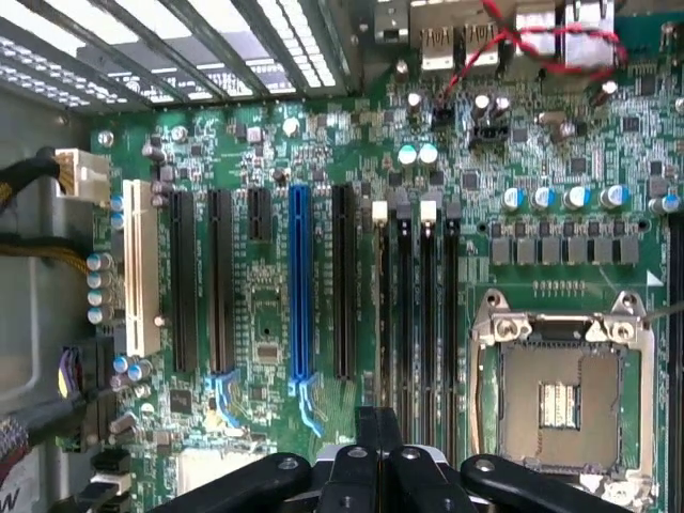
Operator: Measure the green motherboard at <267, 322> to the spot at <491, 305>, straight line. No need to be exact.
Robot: 4 inches
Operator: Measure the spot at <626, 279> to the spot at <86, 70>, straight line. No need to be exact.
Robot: 10 inches
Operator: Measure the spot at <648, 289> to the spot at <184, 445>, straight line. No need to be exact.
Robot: 9 inches
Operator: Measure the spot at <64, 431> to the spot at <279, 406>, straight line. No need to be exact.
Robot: 4 inches
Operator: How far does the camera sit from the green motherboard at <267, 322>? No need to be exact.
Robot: 8 inches
